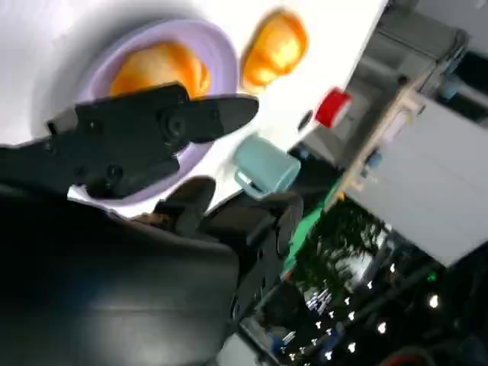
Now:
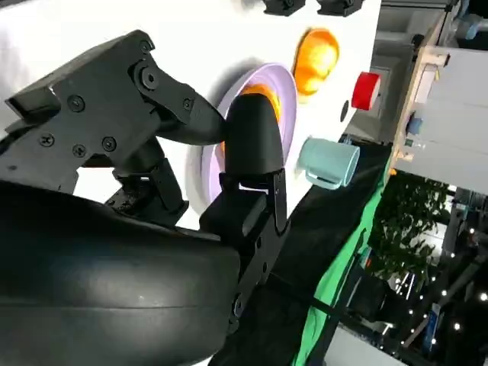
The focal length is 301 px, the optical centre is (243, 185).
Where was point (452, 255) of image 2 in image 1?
[368, 285]
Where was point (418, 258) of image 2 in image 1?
[339, 280]
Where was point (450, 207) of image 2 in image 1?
[381, 242]
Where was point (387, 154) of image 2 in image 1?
[335, 178]
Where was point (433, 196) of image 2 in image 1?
[369, 228]
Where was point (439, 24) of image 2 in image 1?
[427, 73]
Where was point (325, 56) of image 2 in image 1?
[287, 47]
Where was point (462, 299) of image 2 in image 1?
[364, 323]
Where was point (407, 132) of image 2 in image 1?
[366, 163]
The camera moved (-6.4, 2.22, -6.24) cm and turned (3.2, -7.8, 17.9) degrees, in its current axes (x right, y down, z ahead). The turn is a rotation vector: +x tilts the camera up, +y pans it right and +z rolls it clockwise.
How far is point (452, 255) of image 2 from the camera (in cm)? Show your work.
Same point in image 1: (368, 285)
Lens distortion: small
Without the rotation = (368, 285) rotated by (-3.2, 7.8, -17.9) degrees = (452, 258)
Parallax in y = 258 − 255 = 3 px, too small to triangulate
Depth by eye ≈ 436.6 cm
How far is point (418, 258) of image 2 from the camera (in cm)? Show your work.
Same point in image 1: (339, 280)
Lens distortion: small
Without the rotation = (339, 280) rotated by (-3.2, 7.8, -17.9) degrees = (418, 261)
Parallax in y = 261 − 258 = 3 px, too small to triangulate
Depth by eye ≈ 407.5 cm
